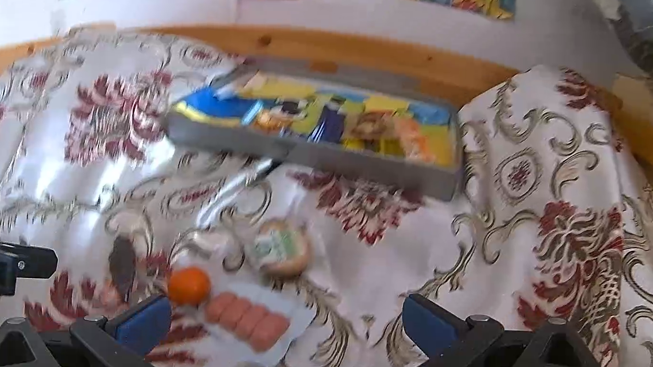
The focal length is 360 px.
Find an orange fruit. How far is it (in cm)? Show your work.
Pixel: (188, 285)
Opposite edges: (187, 305), (190, 266)
Apparent span = √((190 − 187)² + (305 − 266)²) = 39 px
Physical span ≈ 3.2 cm
Distance = focal length × physical span / apparent span = 360 × 3.2 / 39 = 29.5 cm
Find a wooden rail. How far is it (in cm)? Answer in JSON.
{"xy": [330, 46], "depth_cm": 56.1}
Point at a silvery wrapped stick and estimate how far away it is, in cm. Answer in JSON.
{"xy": [234, 184], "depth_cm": 36.6}
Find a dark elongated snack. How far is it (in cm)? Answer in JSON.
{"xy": [122, 261], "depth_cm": 30.7}
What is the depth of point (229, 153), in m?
0.433
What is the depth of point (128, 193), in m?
0.390
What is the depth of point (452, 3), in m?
0.520
